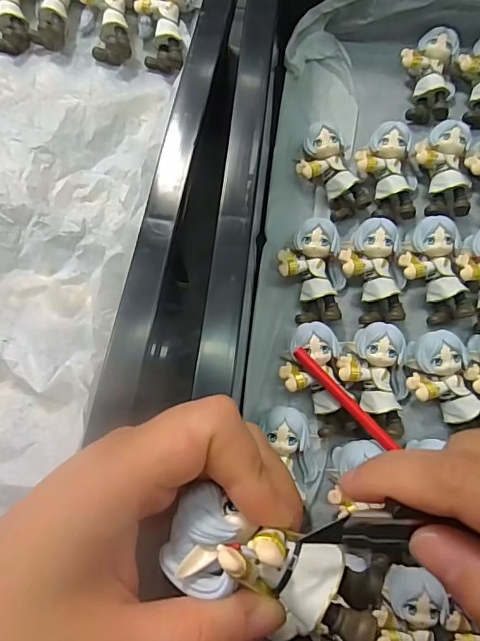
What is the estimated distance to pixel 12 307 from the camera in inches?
10.46

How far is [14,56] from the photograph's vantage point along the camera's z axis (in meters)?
0.308

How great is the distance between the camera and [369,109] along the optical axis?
321 millimetres

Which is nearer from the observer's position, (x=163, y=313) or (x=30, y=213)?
(x=163, y=313)

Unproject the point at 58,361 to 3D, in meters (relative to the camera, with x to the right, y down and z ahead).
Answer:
(-0.096, 0.022, 0.245)

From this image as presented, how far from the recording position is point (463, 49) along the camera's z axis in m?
0.312

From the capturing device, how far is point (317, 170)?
0.285 m

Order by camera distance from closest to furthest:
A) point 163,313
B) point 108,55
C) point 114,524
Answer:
point 114,524, point 163,313, point 108,55

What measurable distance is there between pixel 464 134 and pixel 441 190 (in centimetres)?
3.7

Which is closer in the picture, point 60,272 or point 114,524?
point 114,524

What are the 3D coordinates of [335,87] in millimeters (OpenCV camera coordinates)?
(67, -164, 326)

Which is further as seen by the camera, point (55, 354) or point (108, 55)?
point (108, 55)

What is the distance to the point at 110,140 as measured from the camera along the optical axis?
0.937ft

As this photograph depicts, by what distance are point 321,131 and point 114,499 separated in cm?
25.2

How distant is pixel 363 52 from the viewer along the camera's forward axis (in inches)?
13.10

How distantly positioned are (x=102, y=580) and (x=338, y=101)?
31.8cm

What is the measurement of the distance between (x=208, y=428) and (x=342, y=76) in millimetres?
298

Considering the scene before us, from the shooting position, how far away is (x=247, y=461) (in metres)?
0.127

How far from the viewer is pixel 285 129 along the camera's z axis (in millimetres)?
317

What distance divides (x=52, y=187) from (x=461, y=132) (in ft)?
0.818

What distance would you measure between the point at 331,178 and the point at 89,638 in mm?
260

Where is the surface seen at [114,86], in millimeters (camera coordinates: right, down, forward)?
(-80, -149, 295)

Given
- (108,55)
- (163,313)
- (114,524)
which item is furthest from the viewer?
(108,55)
